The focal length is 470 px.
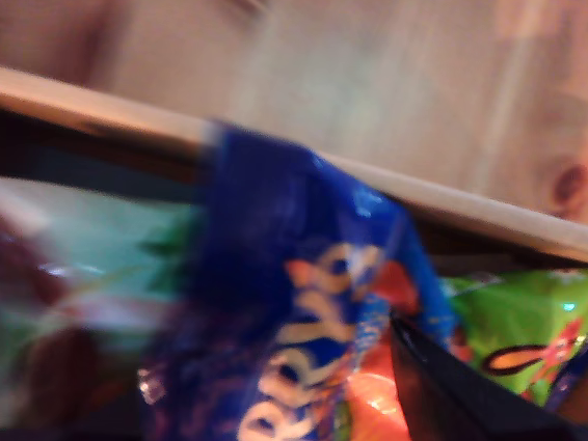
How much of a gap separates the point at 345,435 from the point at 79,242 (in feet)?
0.27

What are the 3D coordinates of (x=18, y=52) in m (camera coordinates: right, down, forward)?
(-0.091, -0.055, 0.158)

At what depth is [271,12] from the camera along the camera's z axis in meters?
0.17

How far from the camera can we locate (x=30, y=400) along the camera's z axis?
98 millimetres

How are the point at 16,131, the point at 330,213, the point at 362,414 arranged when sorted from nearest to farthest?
the point at 330,213 → the point at 362,414 → the point at 16,131

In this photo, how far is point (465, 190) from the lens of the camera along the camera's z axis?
174 millimetres

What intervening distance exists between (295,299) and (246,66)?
0.341 ft

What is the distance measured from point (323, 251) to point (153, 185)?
92mm

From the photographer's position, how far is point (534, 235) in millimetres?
106

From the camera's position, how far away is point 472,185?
0.573ft

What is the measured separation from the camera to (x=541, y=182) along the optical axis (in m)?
0.18

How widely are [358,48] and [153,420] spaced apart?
0.14 meters

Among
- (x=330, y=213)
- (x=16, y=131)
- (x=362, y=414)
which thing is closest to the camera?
(x=330, y=213)

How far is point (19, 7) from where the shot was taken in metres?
0.16

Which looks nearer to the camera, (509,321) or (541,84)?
(509,321)

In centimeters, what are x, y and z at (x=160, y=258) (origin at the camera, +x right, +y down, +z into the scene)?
(-3.3, 0.9, 11.5)

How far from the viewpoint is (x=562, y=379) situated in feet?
0.44

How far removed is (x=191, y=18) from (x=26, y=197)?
0.293 ft

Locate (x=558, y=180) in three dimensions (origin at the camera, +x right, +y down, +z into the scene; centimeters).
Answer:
(10.0, -1.5, 17.8)

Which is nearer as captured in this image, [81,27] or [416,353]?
[416,353]

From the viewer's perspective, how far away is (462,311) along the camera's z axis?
0.412 feet

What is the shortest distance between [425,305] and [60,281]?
0.08 m
